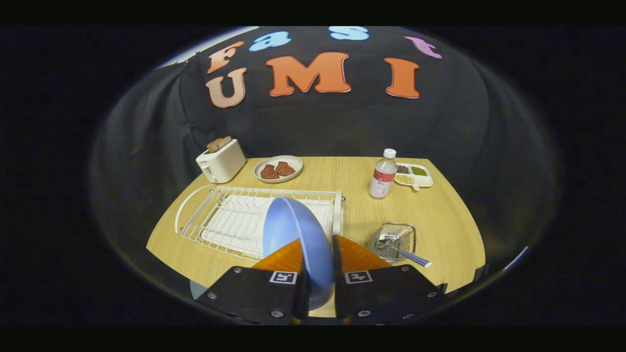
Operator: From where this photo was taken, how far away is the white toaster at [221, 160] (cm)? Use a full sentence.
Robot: As far as I can tell, the white toaster at [221, 160] is 52.8 cm from the camera.
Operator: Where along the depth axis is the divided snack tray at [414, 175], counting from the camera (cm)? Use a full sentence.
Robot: In this image, the depth of the divided snack tray at [414, 175] is roughly 52.5 cm.
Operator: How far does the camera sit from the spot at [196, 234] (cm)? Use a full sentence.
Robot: In camera coordinates, the spot at [196, 234] has a depth of 37.3 cm.
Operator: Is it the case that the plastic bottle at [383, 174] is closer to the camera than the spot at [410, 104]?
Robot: yes
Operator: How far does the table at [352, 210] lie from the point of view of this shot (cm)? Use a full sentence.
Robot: The distance between the camera and the table at [352, 210] comes out to 44.8 cm.
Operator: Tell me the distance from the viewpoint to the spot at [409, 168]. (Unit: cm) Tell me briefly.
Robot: The camera depth at the spot at [409, 168] is 56.0 cm.
